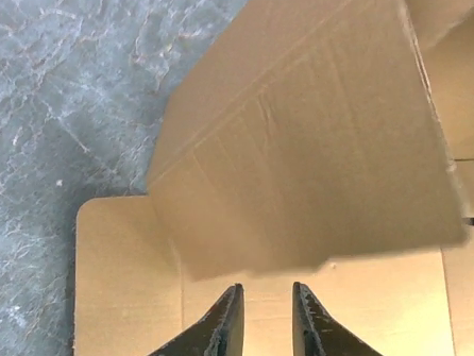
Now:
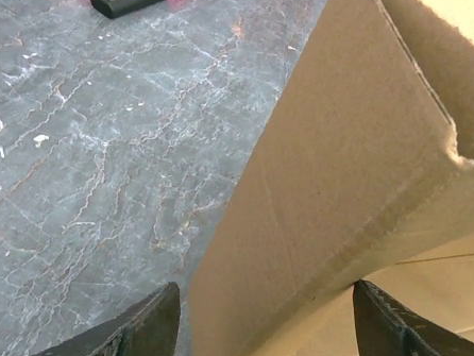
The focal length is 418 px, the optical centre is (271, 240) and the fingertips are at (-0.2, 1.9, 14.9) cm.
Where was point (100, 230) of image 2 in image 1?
[80, 26]
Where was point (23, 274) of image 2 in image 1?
out of view
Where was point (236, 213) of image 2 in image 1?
[223, 55]
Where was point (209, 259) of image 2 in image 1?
[185, 95]
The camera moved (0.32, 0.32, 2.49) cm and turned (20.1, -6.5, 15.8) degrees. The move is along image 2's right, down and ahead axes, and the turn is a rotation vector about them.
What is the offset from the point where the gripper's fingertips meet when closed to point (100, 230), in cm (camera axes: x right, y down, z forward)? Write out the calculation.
In image 1: (80, 26)
Lens distortion: small
Without the rotation = (80, 26) rotated by (-20.1, 6.5, -15.8) degrees = (122, 237)
Disparity in x = 122 − 100 = 22 px
Pixels from centre = 122 − 271 = -149 px
Depth = (focal length × move right − pixels from centre × move ahead) / disparity = (418 × 0.32 − (-149) × 2.49) / 22 = (133.76 − (-371.01)) / 22 = 504.77 / 22 = 22.9 cm
Right of the camera = (x − centre x) × depth / focal length = (100 − 271) × 22.9 / 418 = -9.4 cm
Down from the camera = (y − centre y) × depth / focal length = (230 − 240) × 22.9 / 418 = -0.5 cm
From the fingertips = (right, down, depth) − fingertips = (-9.4, -0.5, 22.9) − (-0.2, 1.9, 14.9) = (-9.2, -2.4, 8.0) cm
Between the fingers? no
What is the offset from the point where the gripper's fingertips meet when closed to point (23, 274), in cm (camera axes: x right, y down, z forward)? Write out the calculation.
In image 1: out of view, so can't triangulate
Depth by eye ≈ 20.3 cm
Right of the camera ≈ -12.2 cm
Down from the camera ≈ 1.7 cm
From the fingertips = (right, down, depth) − fingertips = (-12.2, 1.7, 20.3) − (-0.2, 1.9, 14.9) = (-12.0, -0.2, 5.4) cm
Between the fingers? no
